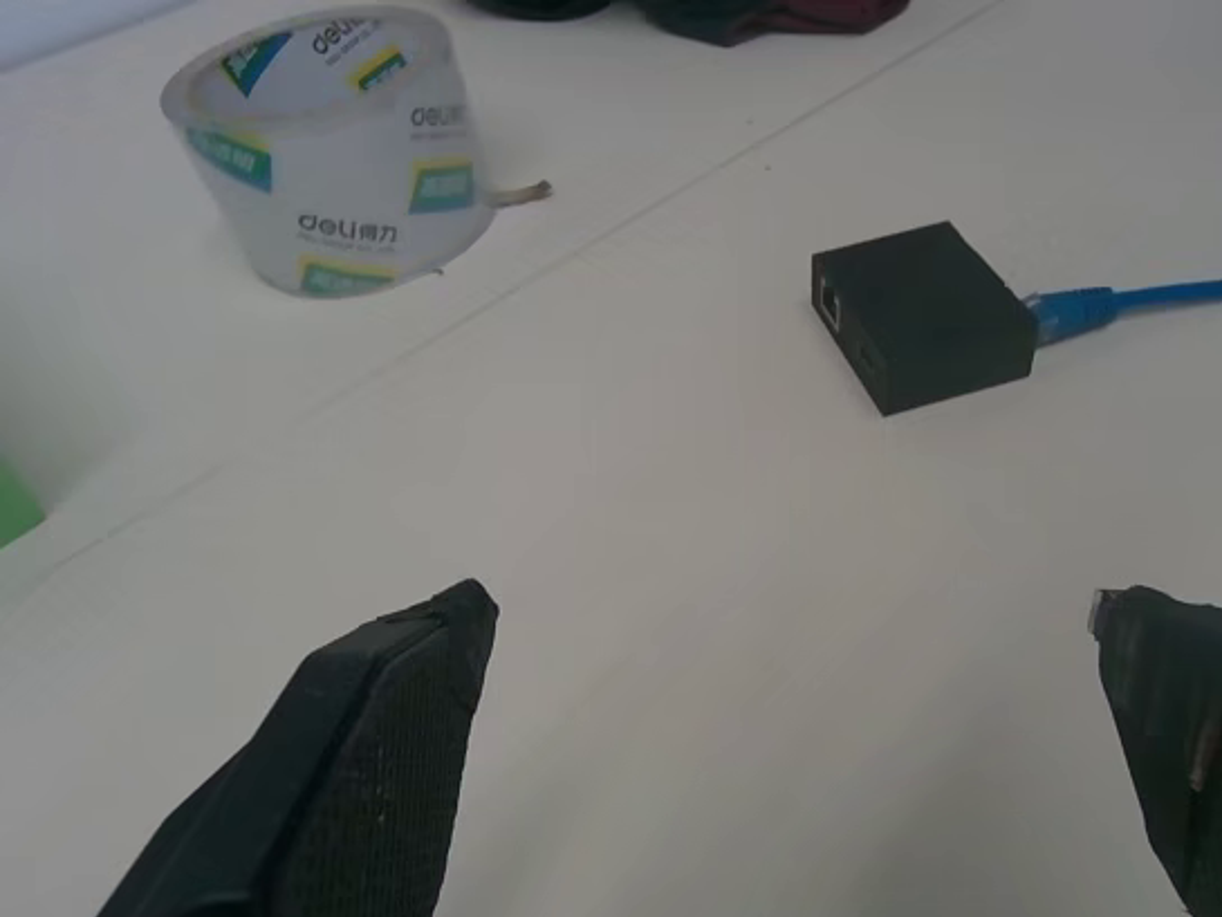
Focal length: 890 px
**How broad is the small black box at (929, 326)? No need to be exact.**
5 cm

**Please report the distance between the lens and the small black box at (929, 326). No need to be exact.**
24 cm

